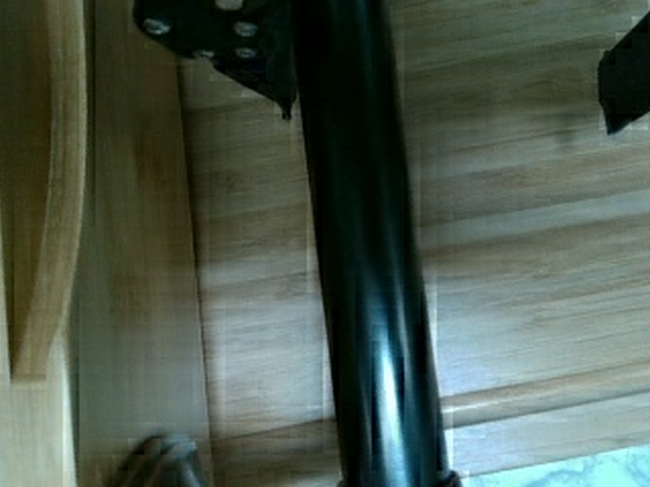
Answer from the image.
- the point at (x=311, y=262) depth: 19.9 cm.
- the point at (x=541, y=459) depth: 19.5 cm.
- the point at (x=474, y=242) camera depth: 19.8 cm.
- measured depth of the point at (x=616, y=23): 20.2 cm.
- the point at (x=279, y=378) distance from viewpoint: 19.5 cm.
- the point at (x=323, y=327) distance to camera: 19.7 cm.
